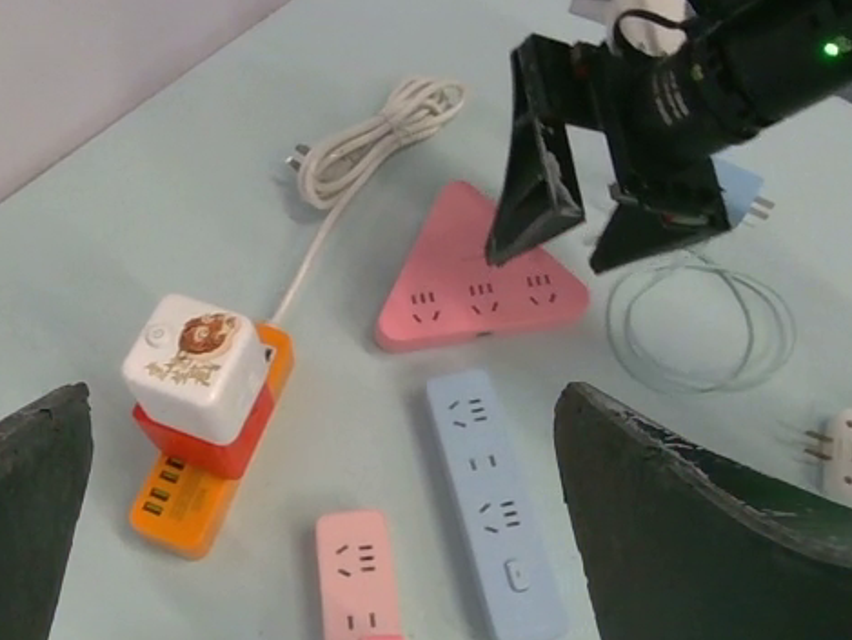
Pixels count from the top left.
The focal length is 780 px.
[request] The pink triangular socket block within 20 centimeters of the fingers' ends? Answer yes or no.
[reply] no
